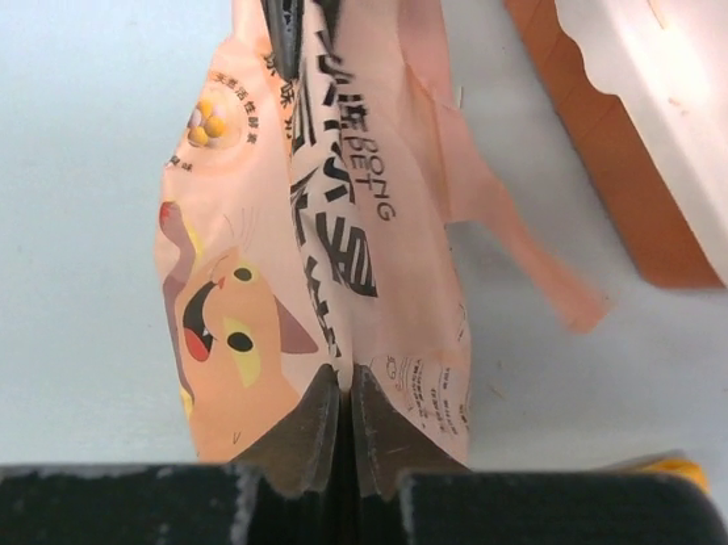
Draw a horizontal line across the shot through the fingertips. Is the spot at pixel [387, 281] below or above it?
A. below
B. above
B. above
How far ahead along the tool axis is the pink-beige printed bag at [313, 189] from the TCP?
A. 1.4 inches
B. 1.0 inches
A. 1.4 inches
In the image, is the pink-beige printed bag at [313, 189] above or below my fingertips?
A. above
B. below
A. above
